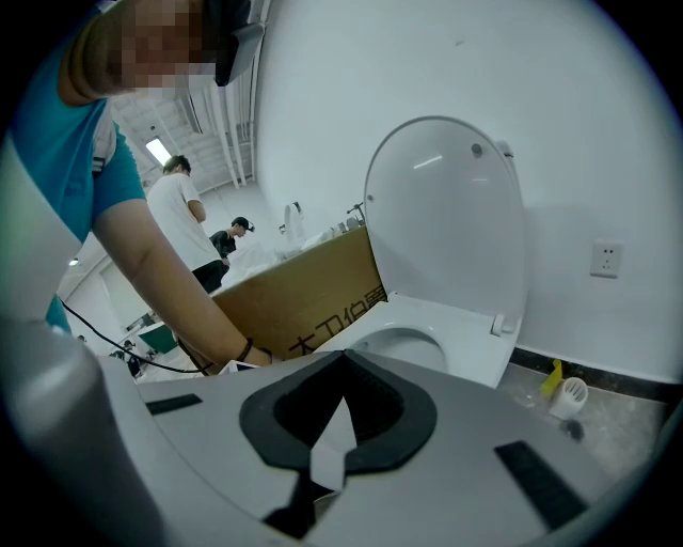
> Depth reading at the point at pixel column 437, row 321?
I'd estimate 31cm.
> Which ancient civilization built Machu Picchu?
The Inca
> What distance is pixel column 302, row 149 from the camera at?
Looks like 103cm.
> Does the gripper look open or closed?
It's hard to tell from this view
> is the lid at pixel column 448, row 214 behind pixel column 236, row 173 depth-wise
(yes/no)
No.
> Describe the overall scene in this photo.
A white toilet with its lid raised stands against a plain white wall, beside a large cardboard piece with dark writing on it. A person in a blue shirt leans in from the left, and two more people are in the background. The room has a high ceiling with exposed beams or pipes.
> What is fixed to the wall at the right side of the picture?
A white electrical outlet
